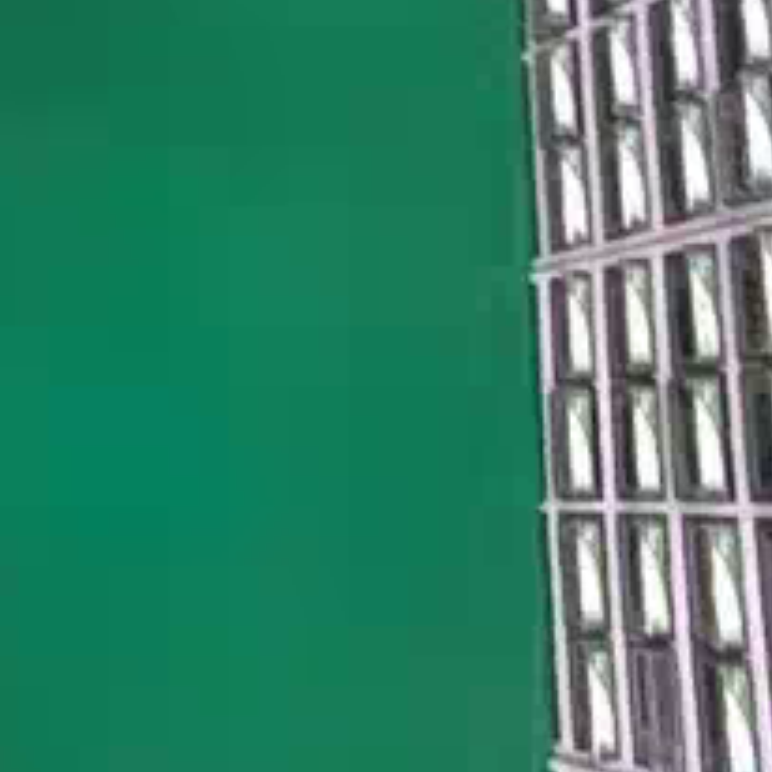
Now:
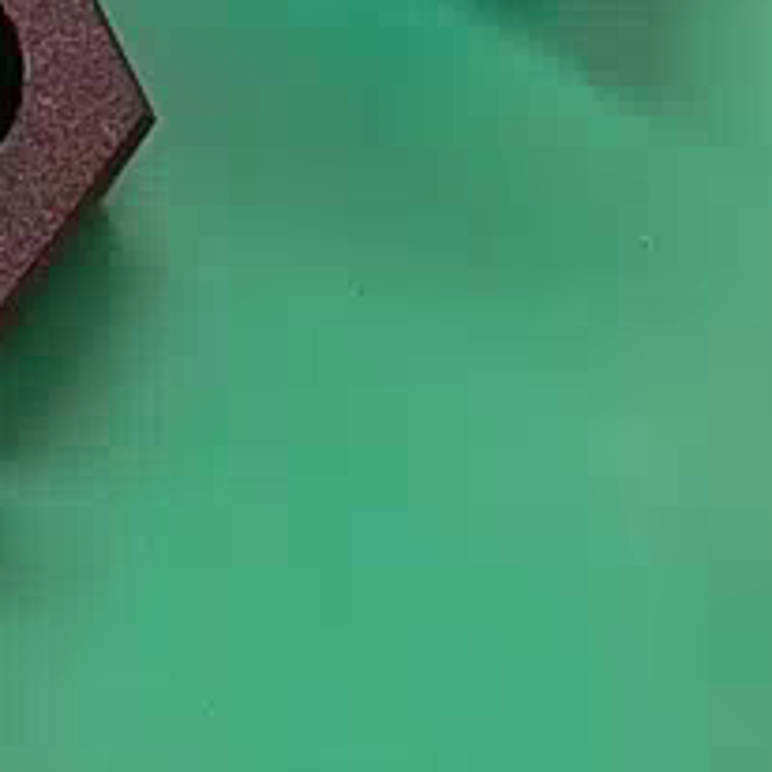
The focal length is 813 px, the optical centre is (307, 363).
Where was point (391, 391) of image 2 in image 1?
[24, 20]
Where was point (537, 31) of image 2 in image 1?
out of view
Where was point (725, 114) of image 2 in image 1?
out of view
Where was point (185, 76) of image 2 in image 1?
out of view
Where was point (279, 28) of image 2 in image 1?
out of view
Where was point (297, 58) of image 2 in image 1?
out of view
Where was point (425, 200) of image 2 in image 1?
out of view
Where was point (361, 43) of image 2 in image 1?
out of view
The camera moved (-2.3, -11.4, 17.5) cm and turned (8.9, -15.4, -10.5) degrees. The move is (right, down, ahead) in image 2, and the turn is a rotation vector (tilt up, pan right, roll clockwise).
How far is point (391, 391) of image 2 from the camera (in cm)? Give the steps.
Match in image 1: (24, 20)
Lens distortion: small
Corrected for the turn = (24, 20) rotated by (-8.9, 15.4, 10.5) degrees = (310, 150)
Parallax in y = 150 - 391 = -241 px
Pixels from centre = 150 - 363 = -213 px
Depth = (focal length * move down - pixels from centre * move ahead) / parallax = (813 * (-11.4) - (-213) * 17.5) / (-241) = (-9268.2 - (-3727.5)) / (-241) = -5540.7 / (-241) = 23.0 cm
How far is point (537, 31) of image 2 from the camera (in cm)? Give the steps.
Match in image 1: out of view, so can't triangulate
Estimated depth ≈ 26.6 cm
